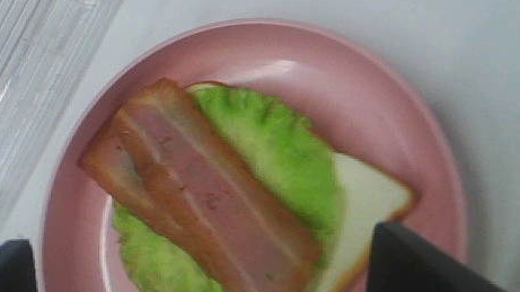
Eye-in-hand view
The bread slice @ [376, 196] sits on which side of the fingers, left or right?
Right
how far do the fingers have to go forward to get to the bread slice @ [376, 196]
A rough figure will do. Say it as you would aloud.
Five inches
